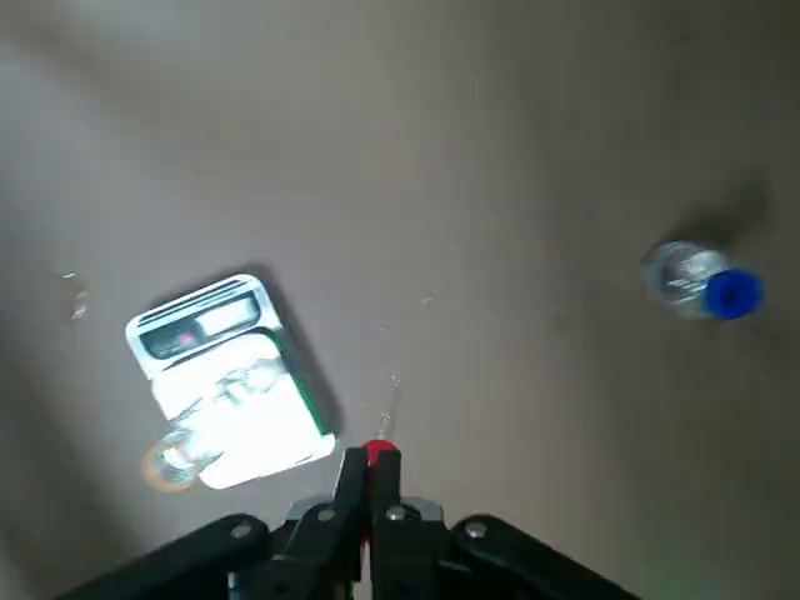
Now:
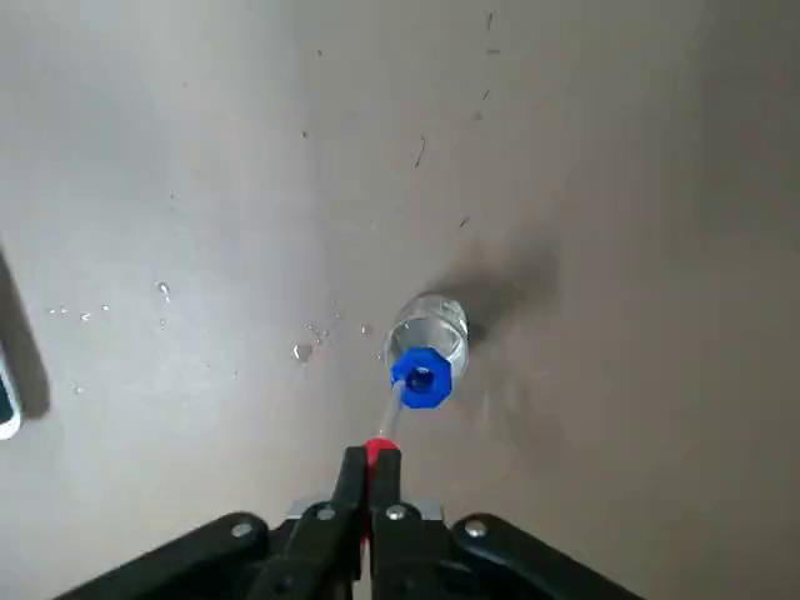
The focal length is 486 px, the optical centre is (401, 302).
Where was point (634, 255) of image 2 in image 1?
out of view
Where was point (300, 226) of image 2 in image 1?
[546, 218]
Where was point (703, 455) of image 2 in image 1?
out of view
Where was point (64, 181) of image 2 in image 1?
[339, 233]
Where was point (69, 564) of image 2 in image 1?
hidden
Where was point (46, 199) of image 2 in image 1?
[325, 251]
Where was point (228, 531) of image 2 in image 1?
on the gripper
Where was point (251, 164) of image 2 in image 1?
[498, 178]
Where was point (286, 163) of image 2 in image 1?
[527, 169]
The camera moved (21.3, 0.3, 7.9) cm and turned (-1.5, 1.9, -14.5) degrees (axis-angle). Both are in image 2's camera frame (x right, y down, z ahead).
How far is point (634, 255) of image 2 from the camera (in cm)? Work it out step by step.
In image 1: out of view, so can't triangulate
Depth ~ 35.1 cm
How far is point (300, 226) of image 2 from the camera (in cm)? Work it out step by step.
In image 1: (546, 218)
Lens distortion: small
Corrected for the turn = (546, 218) rotated by (1.5, -1.9, 14.5) degrees = (547, 243)
Shift in x = 547 - 300 = 247 px
Pixels from centre = 547 - 401 = 146 px
Depth = (focal length * move right - pixels from centre * move ahead) / shift = (486 * 21.3 - 146 * 7.9) / 247 = (10351.8 - 1153.4) / 247 = 9198.4 / 247 = 37.2 cm
